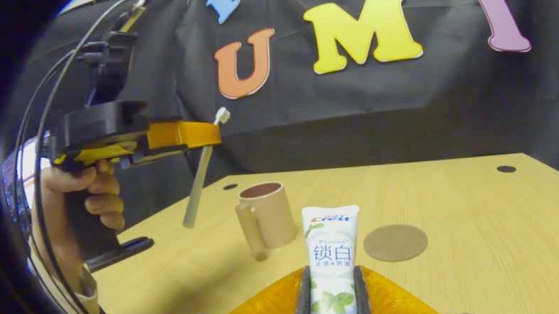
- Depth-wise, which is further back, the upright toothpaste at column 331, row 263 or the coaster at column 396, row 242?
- the coaster
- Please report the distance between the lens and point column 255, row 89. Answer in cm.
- 86.8 cm
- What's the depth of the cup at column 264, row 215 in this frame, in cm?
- 34.5 cm
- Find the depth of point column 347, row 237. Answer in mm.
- 132 mm
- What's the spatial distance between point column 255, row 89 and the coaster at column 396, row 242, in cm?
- 78.6 cm
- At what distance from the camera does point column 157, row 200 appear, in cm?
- 101.4 cm
